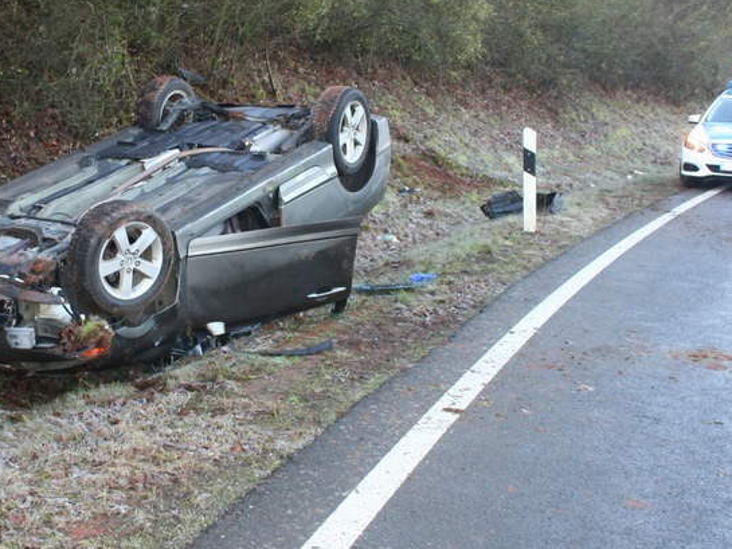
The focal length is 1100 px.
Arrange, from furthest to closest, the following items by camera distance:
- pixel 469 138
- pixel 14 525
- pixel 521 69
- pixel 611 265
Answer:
pixel 521 69, pixel 469 138, pixel 611 265, pixel 14 525

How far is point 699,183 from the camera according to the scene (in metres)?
18.0

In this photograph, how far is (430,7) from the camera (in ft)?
61.3

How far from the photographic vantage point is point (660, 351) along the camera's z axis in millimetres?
7298

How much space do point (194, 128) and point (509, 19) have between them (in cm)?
1577

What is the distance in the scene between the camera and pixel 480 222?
1293 cm

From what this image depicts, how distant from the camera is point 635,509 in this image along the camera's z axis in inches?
185

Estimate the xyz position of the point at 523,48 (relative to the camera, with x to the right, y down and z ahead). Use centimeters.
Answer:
(330, -481, 2382)

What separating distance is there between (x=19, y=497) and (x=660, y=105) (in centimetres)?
2972

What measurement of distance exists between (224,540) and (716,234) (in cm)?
969

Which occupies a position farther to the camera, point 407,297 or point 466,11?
point 466,11

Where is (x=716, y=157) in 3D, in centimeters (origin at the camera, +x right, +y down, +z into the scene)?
(511, -175, 1704)

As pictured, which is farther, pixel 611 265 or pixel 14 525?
pixel 611 265

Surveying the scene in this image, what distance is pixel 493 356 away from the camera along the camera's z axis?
6.88 meters

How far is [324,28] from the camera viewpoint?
54.9 feet

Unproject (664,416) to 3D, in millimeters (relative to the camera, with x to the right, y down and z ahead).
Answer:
(1487, 710, 5915)

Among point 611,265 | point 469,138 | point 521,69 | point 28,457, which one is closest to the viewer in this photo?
point 28,457

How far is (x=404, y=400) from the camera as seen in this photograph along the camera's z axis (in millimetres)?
5917

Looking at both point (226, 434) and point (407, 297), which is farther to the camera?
point (407, 297)

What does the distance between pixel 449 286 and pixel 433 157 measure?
7525 millimetres

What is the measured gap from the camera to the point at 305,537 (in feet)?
13.6

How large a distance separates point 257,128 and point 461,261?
2.84m

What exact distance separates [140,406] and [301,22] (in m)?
10.2
